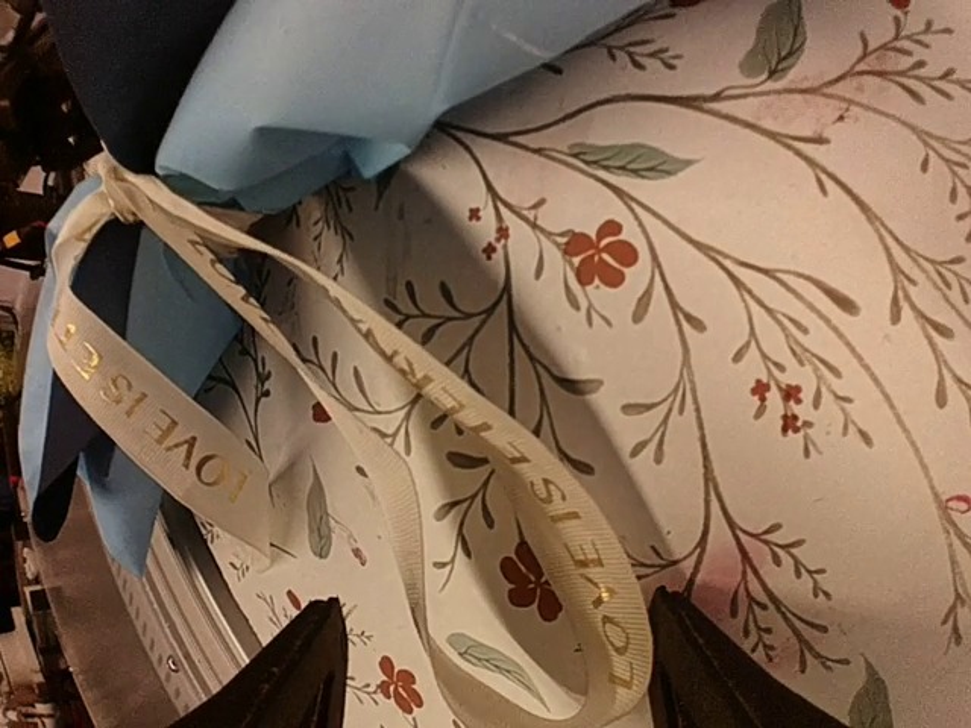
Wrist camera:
The gripper must shift which way to line up with the looped ribbon located at (x=163, y=431), left or right?

Left, I think.

Robot, how far up or down in your own frame do you need to shift to line up with the looped ribbon located at (x=163, y=431)?

Nudge it 0.023 metres up.

would 0.07 metres of forward travel leave the gripper short of the looped ribbon located at (x=163, y=431)

no

